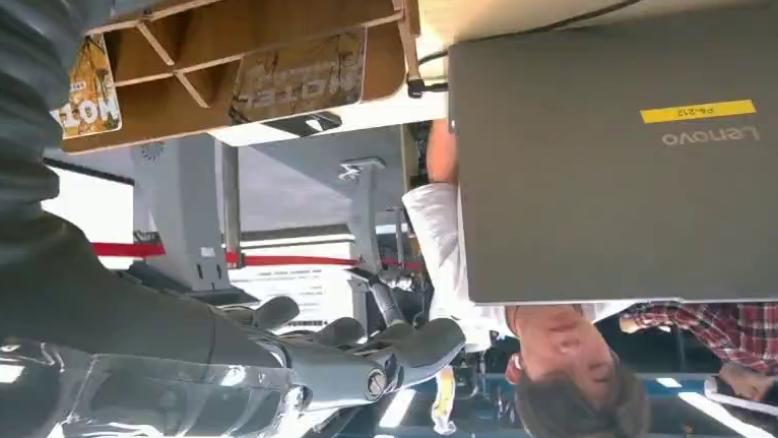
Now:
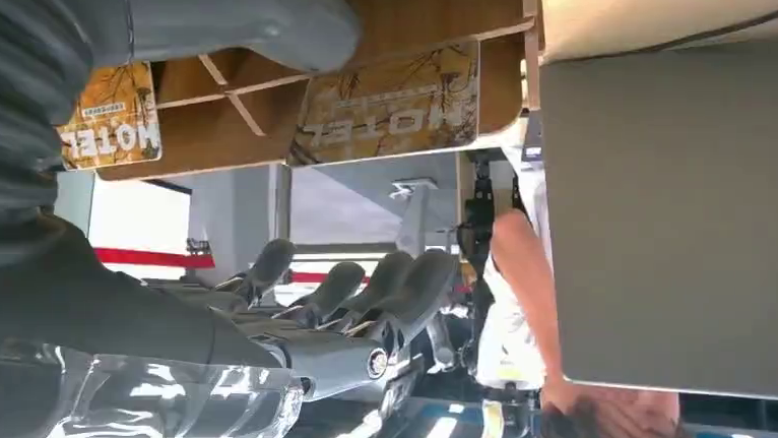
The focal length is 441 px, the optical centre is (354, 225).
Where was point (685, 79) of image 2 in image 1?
[564, 55]
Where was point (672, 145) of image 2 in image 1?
[554, 110]
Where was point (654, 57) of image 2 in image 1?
[542, 36]
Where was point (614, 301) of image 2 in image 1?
[508, 238]
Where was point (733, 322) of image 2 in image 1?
[594, 246]
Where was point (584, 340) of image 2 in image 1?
[485, 270]
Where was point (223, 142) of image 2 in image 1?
[173, 114]
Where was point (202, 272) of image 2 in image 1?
[153, 261]
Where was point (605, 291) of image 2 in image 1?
[501, 230]
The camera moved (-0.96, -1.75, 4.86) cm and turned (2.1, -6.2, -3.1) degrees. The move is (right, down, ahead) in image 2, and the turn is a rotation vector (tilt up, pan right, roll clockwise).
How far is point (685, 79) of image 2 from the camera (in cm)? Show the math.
In image 1: (564, 55)
Lens distortion: small
With the camera's turn undone = (564, 55) rotated by (-2.1, 6.2, 3.1) degrees = (632, 77)
Disparity in x = 632 − 685 = -53 px
Pixels from centre = 632 − 354 = 278 px
Depth = (focal length × move right − pixels from centre × move ahead) ÷ disparity = (441 × (-0.96) − 278 × 4.86) ÷ (-53) = (-423.36 − 1351.08) ÷ (-53) = -1774.44 ÷ (-53) = 33.5 cm
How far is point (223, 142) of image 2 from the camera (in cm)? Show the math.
In image 1: (173, 114)
Lens distortion: small
With the camera's turn undone = (173, 114) rotated by (-2.1, 6.2, 3.1) degrees = (233, 127)
Disparity in y = 127 − 142 = -15 px
Pixels from centre = 127 − 225 = -98 px
Depth = (focal length × move down − pixels from centre × move ahead) ÷ disparity = (441 × (-1.75) − (-98) × 4.86) ÷ (-15) = (-771.75 − (-476.28)) ÷ (-15) = -295.47 ÷ (-15) = 19.7 cm
